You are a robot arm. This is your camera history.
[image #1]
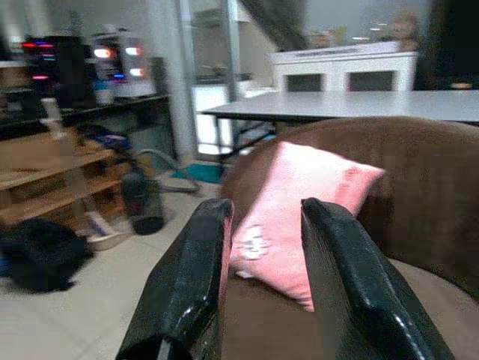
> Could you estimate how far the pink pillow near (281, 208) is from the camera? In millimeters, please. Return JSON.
{"result_mm": 727}
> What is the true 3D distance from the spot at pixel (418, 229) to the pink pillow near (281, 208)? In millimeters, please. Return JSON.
{"result_mm": 368}
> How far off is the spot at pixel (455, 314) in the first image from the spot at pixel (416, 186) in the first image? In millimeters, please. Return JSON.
{"result_mm": 305}
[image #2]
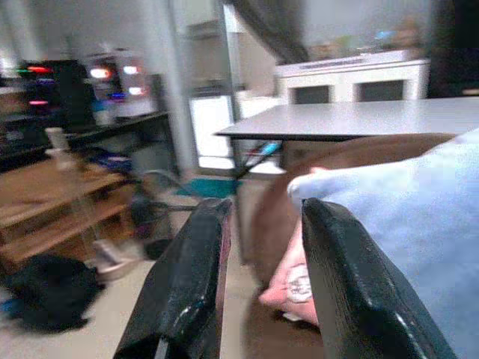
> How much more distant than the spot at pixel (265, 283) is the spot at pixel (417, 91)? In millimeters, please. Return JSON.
{"result_mm": 622}
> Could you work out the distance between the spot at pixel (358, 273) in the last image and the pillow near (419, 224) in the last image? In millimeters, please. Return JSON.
{"result_mm": 100}
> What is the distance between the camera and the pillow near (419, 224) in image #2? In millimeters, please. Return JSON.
{"result_mm": 143}
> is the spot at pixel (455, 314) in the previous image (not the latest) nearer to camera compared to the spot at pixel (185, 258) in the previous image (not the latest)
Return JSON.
{"result": false}
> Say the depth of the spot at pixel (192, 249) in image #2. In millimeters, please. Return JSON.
{"result_mm": 68}
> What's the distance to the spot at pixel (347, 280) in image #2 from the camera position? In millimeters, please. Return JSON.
{"result_mm": 63}
